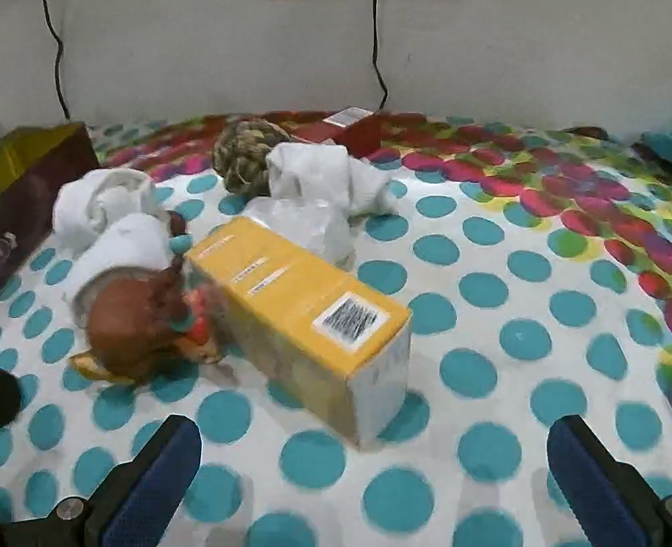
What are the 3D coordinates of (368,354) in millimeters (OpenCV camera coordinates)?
(9, 22, 112)

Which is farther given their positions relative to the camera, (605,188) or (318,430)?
(605,188)

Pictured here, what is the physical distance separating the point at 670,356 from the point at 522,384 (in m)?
0.08

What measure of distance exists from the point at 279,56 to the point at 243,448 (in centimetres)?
33.1

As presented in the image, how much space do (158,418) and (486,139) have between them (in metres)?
0.30

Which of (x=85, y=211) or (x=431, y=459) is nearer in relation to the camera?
(x=431, y=459)

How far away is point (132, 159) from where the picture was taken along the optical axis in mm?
346

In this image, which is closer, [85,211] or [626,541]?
[626,541]

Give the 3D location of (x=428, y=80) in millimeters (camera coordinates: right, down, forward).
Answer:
(77, -170, 328)

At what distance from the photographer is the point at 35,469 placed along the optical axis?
13.8 centimetres

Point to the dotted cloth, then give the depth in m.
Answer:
(396, 496), 0.126 m

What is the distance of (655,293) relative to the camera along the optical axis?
6.90 inches

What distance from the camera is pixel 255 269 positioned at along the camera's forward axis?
14.1cm

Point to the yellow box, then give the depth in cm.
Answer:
(302, 314), 12.4 cm

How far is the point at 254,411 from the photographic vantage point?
156 mm

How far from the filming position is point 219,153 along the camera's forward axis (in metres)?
0.24

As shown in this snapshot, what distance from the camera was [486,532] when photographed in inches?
4.40

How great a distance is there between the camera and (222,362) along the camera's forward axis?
0.17 m

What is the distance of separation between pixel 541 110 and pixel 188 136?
32.4 cm
